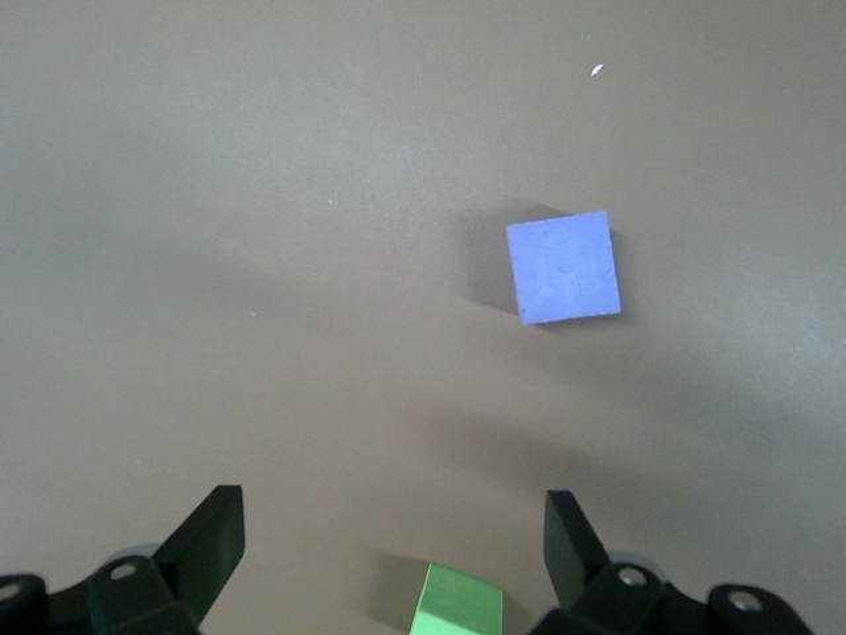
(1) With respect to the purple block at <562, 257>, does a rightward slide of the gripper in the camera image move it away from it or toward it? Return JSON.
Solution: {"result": "toward it"}
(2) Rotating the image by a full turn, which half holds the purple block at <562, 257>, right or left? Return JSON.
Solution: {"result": "right"}
